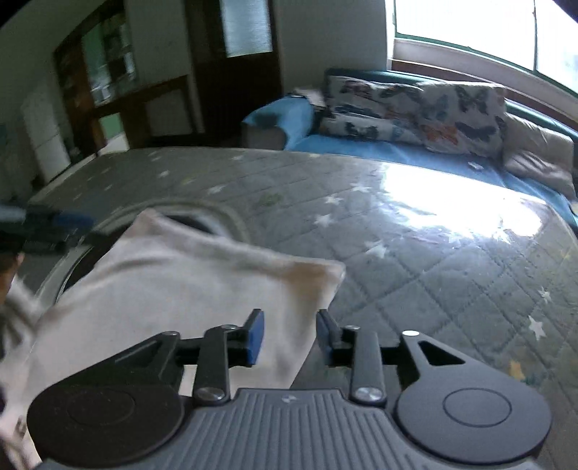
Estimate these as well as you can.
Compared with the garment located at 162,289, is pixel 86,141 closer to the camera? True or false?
False.
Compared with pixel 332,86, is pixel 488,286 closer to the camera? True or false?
True.
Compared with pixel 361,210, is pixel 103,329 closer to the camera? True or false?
True.
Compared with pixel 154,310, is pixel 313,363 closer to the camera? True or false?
True.
